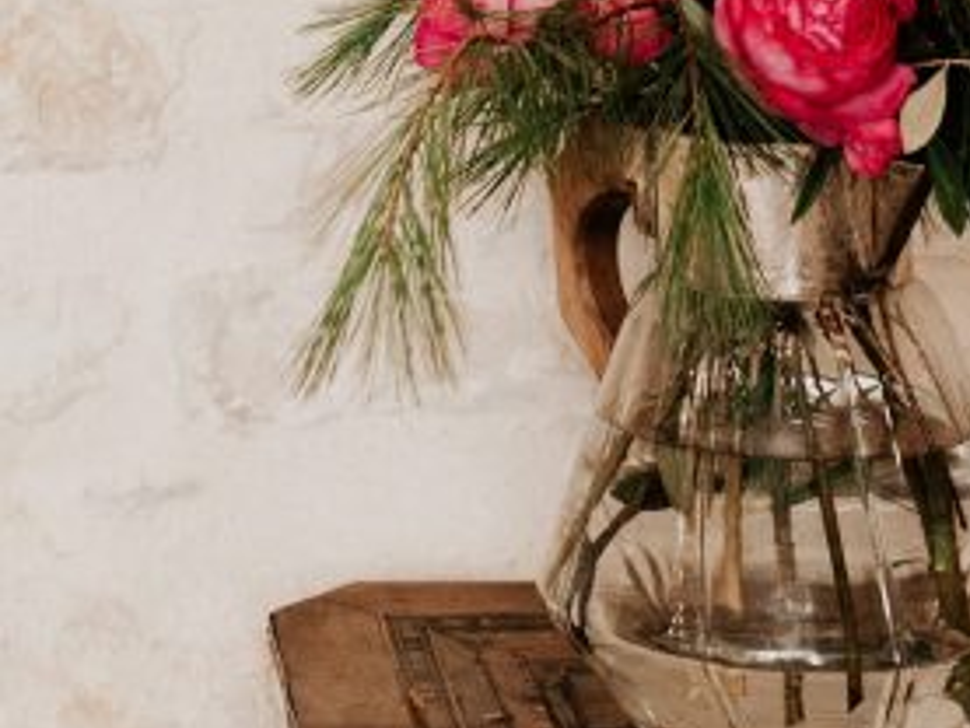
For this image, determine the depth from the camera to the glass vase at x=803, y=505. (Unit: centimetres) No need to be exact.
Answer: 137 centimetres
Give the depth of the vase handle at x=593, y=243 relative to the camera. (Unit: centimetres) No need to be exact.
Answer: 150 centimetres
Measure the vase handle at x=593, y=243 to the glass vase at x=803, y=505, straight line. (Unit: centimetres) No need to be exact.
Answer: 18 centimetres
